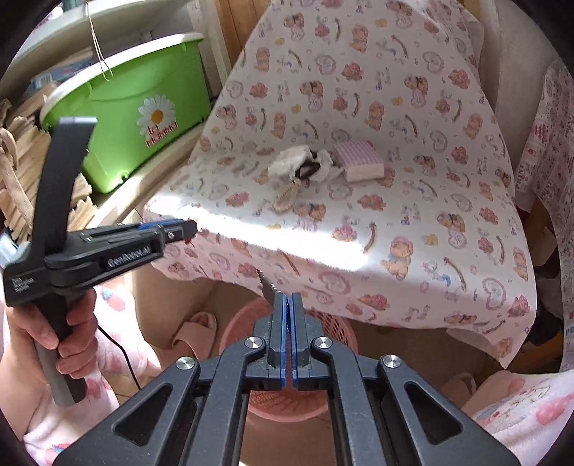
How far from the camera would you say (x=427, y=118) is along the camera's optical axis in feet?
0.822

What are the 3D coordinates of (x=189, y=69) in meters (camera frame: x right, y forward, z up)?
(-0.250, 0.393, 0.443)

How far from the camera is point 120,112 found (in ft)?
0.959

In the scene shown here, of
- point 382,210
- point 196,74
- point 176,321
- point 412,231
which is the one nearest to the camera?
point 412,231

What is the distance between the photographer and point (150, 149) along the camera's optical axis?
40.9cm

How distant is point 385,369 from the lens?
61 mm

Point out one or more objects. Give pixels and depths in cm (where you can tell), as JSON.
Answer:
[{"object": "thin dark jagged scrap", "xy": [266, 285]}, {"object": "basket", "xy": [333, 329], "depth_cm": 41.5}, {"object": "dark hair tie", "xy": [308, 170]}]

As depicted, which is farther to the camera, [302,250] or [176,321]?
[176,321]

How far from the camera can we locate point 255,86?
31.7 cm

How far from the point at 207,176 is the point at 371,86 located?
302 millimetres

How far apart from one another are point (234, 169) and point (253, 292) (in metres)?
0.427

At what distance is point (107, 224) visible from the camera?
0.319m

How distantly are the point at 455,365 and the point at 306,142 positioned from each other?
2.179ft

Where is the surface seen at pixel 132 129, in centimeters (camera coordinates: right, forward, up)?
(-33.0, 34.0, 24.1)

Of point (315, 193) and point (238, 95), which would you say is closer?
point (315, 193)

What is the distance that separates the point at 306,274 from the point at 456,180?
0.261 meters

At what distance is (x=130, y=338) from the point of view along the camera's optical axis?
310mm

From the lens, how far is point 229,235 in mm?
243
